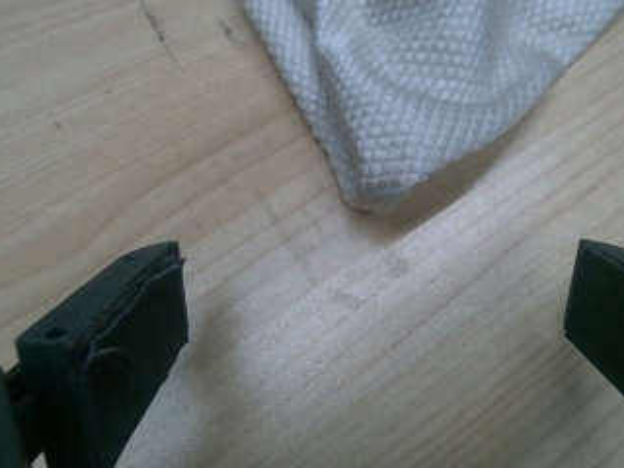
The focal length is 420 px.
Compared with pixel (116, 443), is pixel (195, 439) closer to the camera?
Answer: no
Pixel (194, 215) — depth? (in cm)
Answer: 12.1 centimeters
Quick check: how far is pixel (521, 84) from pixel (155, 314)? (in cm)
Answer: 11.8 centimeters
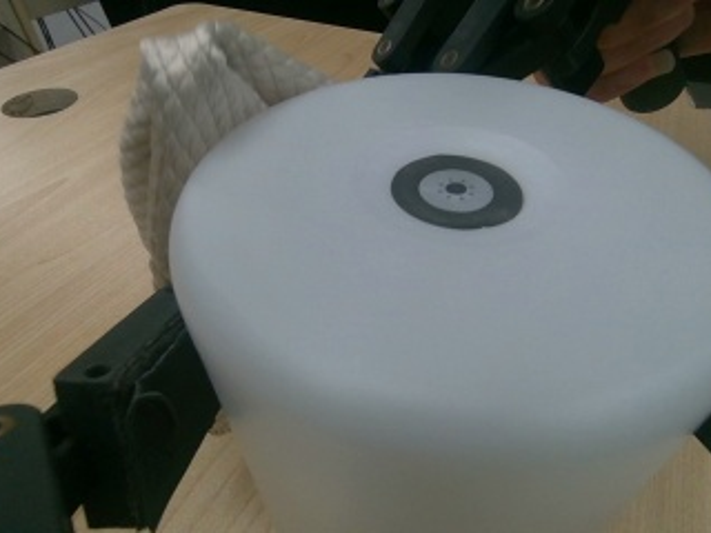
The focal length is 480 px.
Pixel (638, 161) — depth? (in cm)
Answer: 6.8 centimeters
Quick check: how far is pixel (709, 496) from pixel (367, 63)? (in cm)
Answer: 38.0 centimeters
